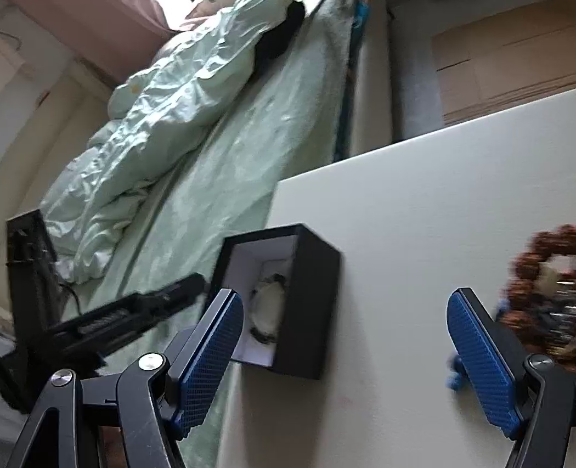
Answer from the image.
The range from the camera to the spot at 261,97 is 61cm.
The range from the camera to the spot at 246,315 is 34cm.
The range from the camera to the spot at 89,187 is 114cm.
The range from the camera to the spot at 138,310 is 18cm.
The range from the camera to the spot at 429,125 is 88cm.
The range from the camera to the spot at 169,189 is 72cm.
